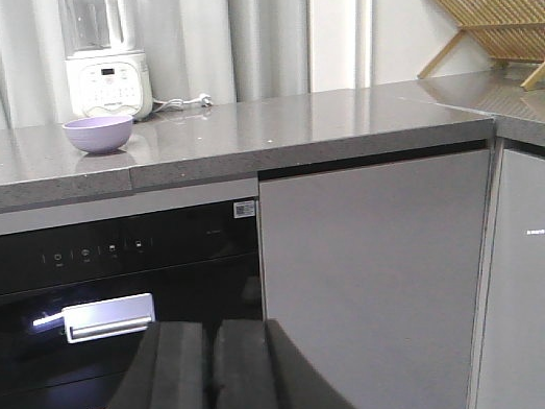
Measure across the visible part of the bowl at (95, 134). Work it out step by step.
True size ~ 11.6 cm
Edges: (67, 137), (130, 132)
Size in pixels = sqrt((130 - 67)**2 + (137 - 132)**2) = 63 px
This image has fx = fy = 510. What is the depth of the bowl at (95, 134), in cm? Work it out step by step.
Depth = focal length * true size / size in pixels = 510 * 11.6 / 63 = 93.9 cm
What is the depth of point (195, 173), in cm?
90.4
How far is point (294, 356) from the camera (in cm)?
9.6
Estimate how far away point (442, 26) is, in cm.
155.8
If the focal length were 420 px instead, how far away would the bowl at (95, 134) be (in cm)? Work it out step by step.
Depth = focal length * true size / size in pixels = 420 * 11.6 / 63 = 77.3 cm
